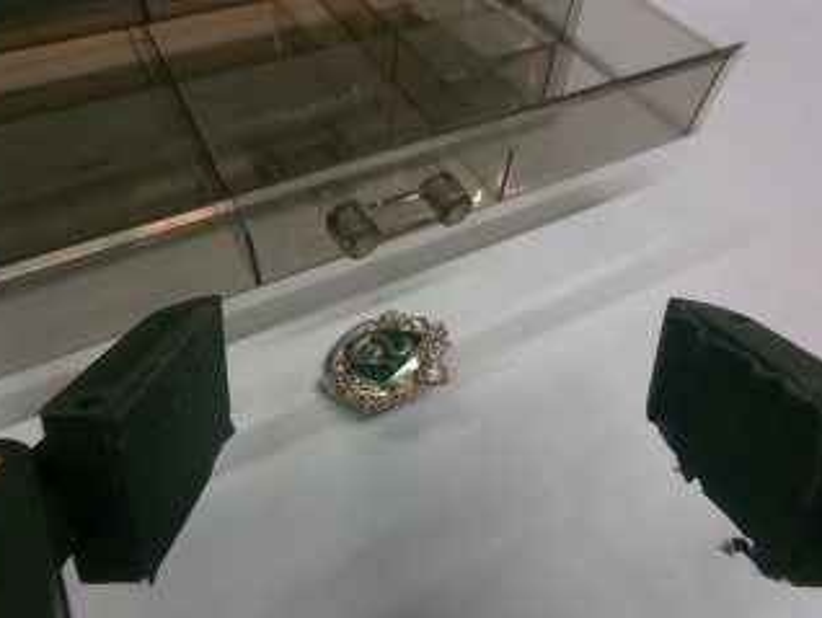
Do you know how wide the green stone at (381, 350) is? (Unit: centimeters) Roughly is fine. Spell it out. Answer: Two centimetres.
